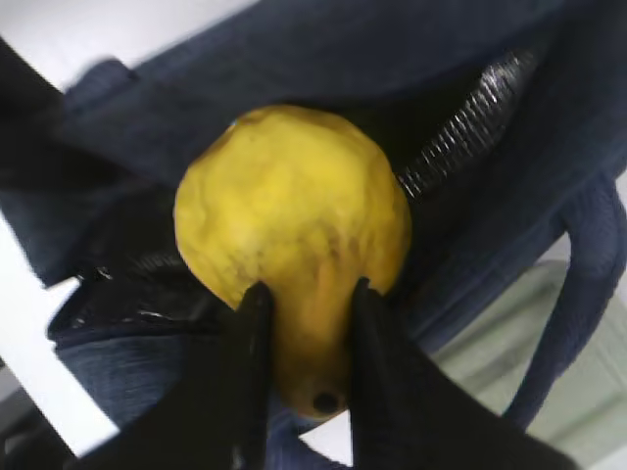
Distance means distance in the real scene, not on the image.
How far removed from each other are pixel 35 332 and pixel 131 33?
8.20 inches

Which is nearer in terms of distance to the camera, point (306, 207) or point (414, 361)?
point (414, 361)

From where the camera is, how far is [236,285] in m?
0.113

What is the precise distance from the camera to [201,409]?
70mm

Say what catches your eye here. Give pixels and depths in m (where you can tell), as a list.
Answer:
- navy lunch bag (343, 59)
- lunch box (578, 393): 0.236 m
- yellow pear (295, 206): 0.107 m

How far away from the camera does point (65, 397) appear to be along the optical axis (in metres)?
0.318

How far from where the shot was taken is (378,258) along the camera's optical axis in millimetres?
117

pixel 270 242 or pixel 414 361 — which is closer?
pixel 414 361

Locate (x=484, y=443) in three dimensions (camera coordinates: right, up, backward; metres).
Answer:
(0.021, -0.029, -0.061)

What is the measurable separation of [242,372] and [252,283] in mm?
32

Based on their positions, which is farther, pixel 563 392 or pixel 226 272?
pixel 563 392

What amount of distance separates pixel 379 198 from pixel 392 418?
0.196ft

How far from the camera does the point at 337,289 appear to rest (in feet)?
0.345

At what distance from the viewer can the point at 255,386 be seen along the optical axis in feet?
0.256

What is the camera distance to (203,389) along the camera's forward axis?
76 mm

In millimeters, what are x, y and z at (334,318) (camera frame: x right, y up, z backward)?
(4, -22, -104)

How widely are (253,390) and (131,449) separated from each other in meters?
0.021

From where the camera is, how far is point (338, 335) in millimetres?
104
